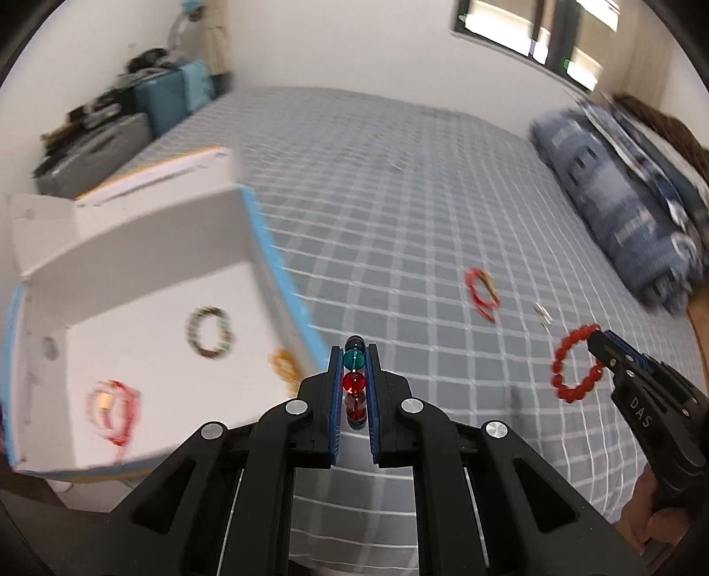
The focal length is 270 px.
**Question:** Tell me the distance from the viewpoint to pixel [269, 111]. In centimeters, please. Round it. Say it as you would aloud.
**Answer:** Eighty centimetres.

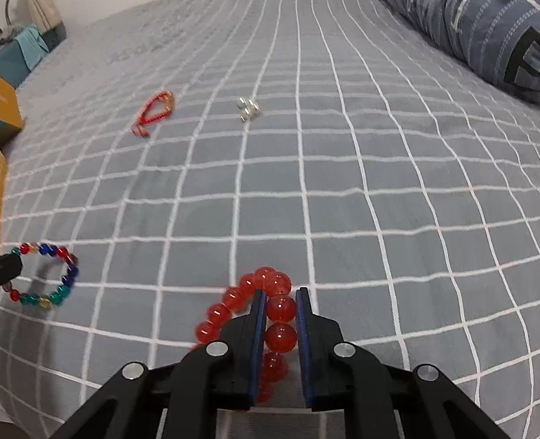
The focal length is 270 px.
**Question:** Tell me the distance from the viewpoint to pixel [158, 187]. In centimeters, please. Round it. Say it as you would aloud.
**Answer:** Twenty-two centimetres.

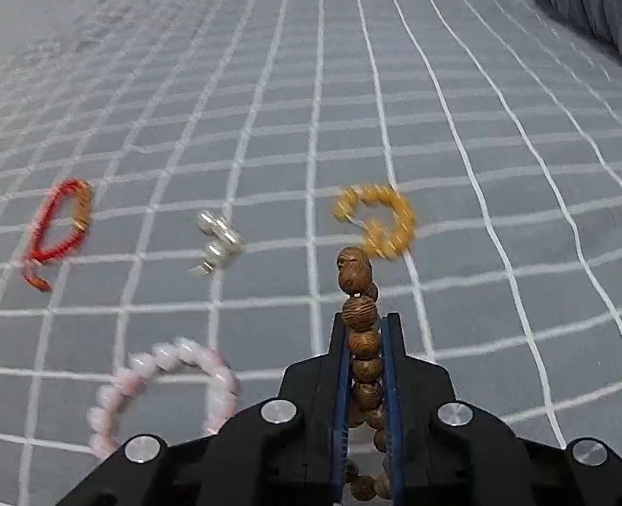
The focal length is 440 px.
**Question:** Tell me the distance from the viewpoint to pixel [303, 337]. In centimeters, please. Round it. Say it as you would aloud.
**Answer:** Twenty centimetres.

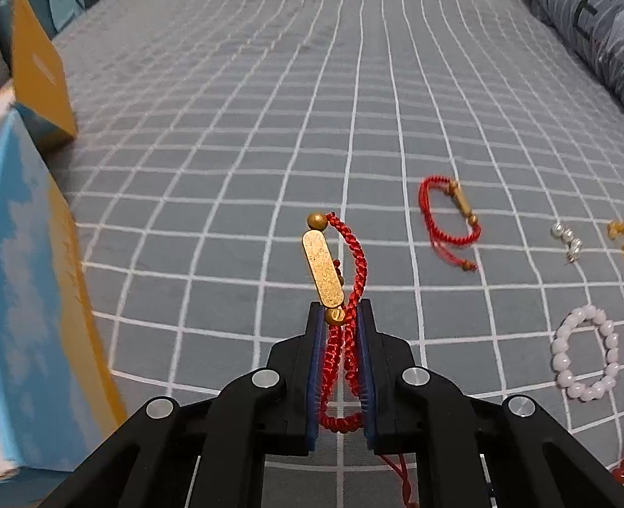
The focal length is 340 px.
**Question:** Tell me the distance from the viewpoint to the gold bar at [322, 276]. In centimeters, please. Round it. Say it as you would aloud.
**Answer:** Twelve centimetres.

